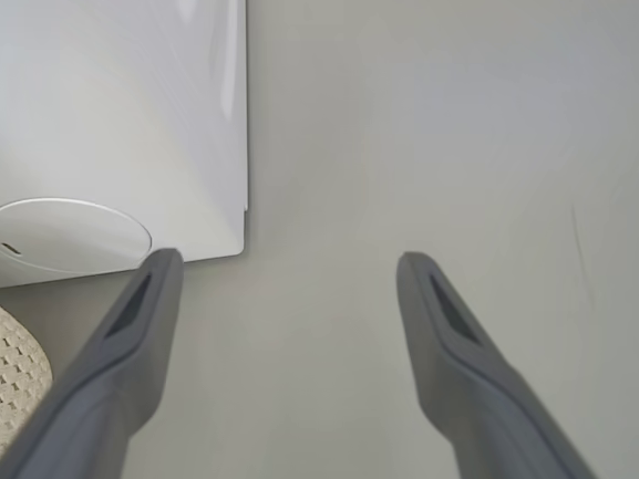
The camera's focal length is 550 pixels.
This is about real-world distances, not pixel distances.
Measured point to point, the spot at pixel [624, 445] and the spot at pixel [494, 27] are 32.9 centimetres apart.
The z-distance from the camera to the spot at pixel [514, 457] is 6.7 centimetres.
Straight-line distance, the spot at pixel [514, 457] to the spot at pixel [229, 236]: 31.3 centimetres.
